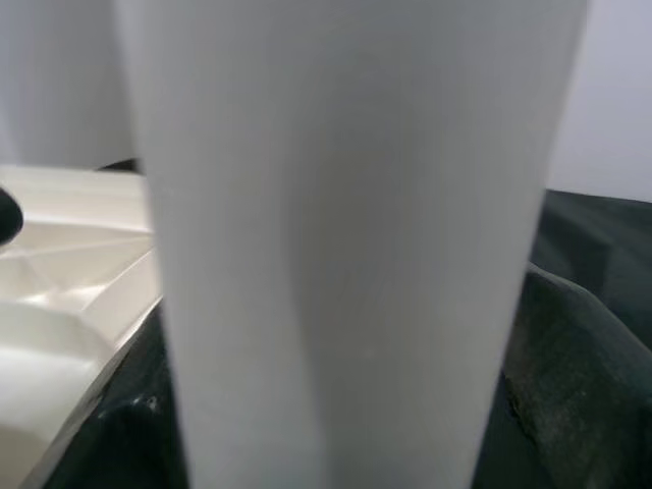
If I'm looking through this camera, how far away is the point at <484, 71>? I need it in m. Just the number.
0.061

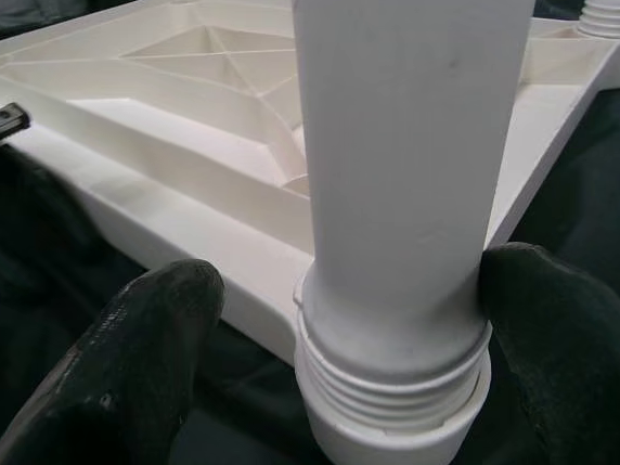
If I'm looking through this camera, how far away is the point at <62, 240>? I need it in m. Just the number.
0.209

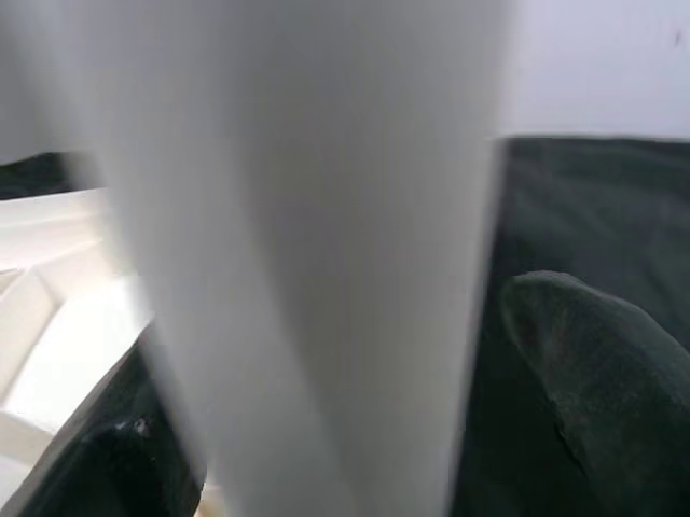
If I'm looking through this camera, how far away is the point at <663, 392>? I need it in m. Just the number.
0.061

